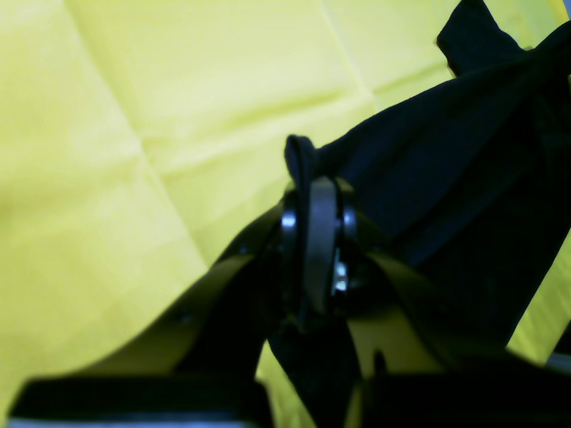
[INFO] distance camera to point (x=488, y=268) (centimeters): 33.1
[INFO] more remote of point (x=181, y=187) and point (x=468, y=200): point (x=468, y=200)
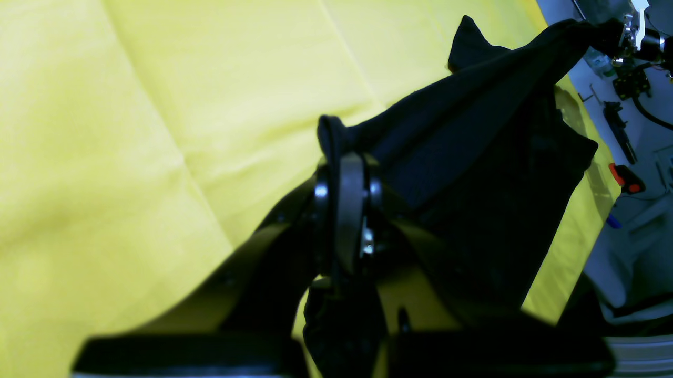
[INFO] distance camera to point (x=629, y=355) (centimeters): 34.2
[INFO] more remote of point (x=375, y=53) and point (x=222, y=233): point (x=375, y=53)
